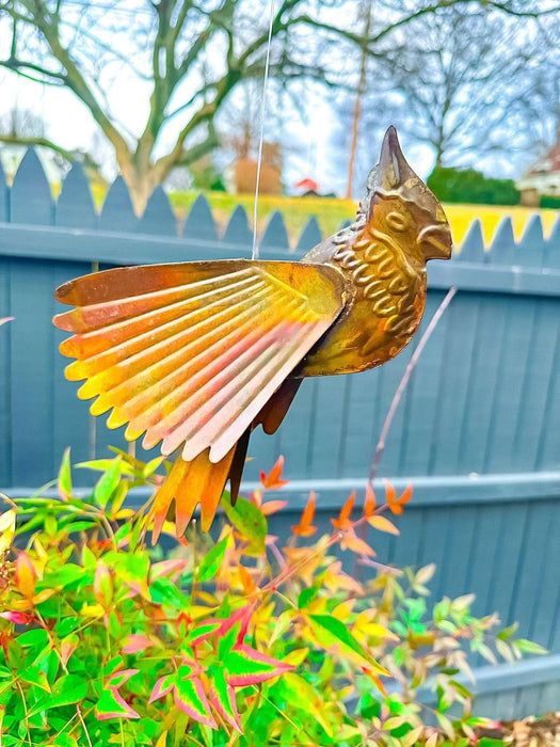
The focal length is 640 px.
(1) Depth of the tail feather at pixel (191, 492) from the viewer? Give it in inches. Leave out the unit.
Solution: 13.0
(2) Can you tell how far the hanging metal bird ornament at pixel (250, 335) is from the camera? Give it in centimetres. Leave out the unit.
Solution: 32.3
